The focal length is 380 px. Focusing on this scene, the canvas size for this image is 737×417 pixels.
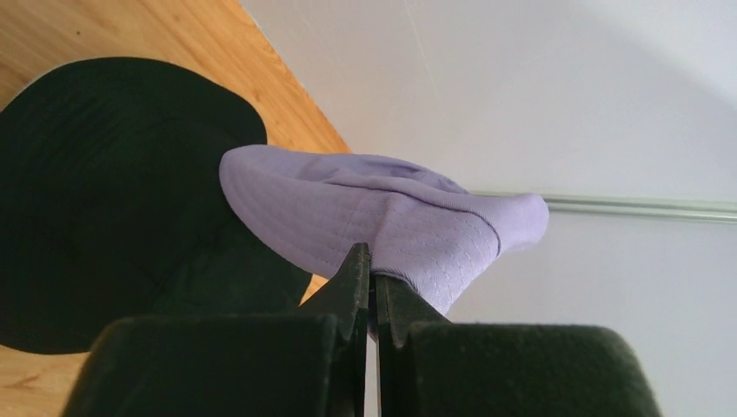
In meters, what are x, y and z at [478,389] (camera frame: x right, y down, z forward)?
(0.009, 0.015, 0.031)

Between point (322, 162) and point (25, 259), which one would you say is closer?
point (322, 162)

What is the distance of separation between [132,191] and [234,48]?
35.4 centimetres

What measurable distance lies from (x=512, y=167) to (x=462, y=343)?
0.767 metres

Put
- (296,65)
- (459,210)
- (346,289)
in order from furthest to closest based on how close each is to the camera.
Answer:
1. (296,65)
2. (459,210)
3. (346,289)

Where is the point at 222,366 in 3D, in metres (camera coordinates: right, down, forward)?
(-0.013, 0.013, 0.032)

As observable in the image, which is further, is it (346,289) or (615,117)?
(615,117)

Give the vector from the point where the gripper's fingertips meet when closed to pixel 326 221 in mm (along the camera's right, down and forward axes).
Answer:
(-22, -14, 25)

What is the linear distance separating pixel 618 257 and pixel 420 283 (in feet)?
2.523

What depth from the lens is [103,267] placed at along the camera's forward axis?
236mm

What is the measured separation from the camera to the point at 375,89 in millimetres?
628

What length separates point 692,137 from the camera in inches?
21.94

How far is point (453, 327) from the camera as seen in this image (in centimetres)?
3.5

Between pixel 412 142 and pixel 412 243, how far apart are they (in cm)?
63.2

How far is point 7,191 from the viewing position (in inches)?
8.31

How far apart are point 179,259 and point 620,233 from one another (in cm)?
79.8

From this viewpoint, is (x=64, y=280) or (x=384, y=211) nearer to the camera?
(x=384, y=211)

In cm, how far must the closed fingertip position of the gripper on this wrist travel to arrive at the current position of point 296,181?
7.1

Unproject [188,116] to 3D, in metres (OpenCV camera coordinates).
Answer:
(-0.137, -0.070, 0.272)

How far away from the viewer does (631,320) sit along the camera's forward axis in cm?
68.3

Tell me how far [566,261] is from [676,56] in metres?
0.435

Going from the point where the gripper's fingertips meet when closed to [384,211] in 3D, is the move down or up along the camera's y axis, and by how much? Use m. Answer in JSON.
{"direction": "up", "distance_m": 0.019}

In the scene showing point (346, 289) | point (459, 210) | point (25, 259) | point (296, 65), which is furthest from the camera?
point (296, 65)

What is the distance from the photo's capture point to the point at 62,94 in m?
0.222

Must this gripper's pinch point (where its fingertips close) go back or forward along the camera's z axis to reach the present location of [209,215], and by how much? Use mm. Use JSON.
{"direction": "forward", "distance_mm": 111}

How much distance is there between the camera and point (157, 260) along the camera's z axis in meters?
0.244

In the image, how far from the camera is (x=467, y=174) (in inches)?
32.02
